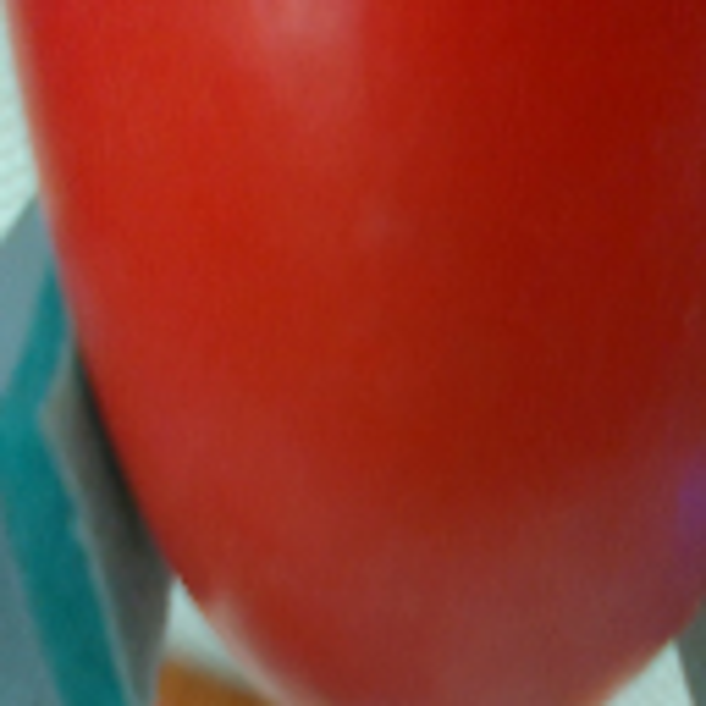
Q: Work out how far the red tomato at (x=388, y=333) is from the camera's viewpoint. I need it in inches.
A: It's 1.6 inches away.
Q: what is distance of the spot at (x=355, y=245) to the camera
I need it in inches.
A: Around 1.5 inches.
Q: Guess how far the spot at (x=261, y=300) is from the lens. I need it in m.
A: The depth is 0.042 meters.
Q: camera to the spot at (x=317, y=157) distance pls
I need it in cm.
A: The camera is 3.7 centimeters from the spot at (x=317, y=157).
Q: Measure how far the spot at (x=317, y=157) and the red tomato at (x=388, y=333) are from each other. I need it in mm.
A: My estimate is 9 millimeters.
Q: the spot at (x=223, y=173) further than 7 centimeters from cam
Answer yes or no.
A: No.
